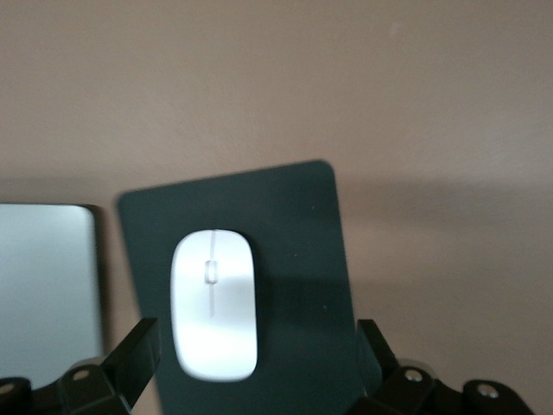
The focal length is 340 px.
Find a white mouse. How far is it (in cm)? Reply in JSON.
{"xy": [212, 270], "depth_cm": 22.9}
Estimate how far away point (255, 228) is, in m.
0.244
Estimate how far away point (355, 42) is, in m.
0.225
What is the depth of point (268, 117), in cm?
23.5
